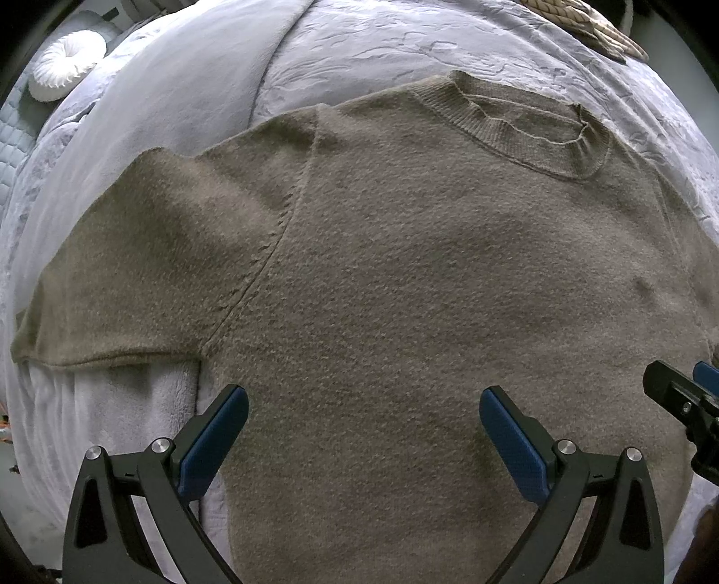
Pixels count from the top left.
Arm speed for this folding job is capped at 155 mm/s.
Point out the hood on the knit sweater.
The sweater has no hood; it has a ribbed round neckline.
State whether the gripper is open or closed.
The gripper is open, with its fingers spread apart.
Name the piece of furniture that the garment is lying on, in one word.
Bed
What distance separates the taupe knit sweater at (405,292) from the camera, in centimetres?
about 11.6 cm
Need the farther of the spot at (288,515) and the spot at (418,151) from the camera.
the spot at (418,151)
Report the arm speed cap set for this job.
155 mm/s
